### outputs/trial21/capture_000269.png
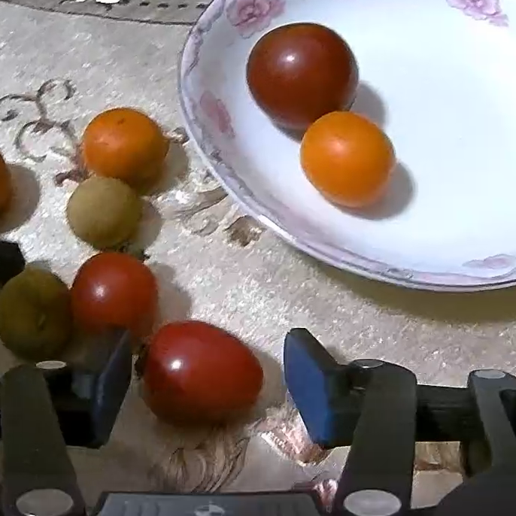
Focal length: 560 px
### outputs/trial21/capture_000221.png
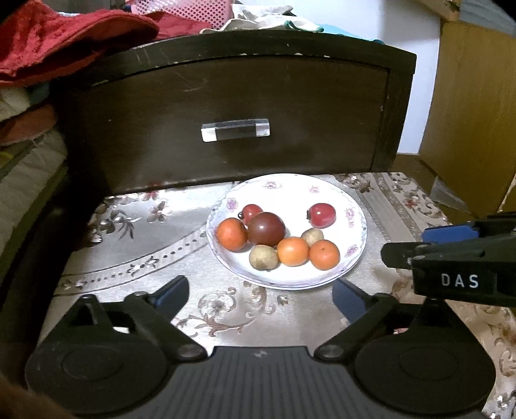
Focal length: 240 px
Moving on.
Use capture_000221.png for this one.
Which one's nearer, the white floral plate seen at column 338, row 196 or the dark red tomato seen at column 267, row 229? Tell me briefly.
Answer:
The dark red tomato.
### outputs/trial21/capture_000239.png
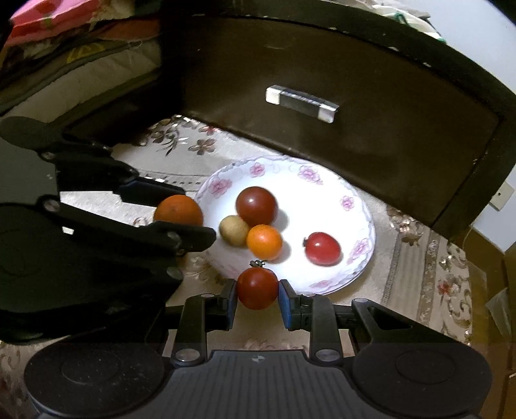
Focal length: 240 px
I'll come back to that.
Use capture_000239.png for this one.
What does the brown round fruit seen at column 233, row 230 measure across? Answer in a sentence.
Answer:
My estimate is 2.8 cm.
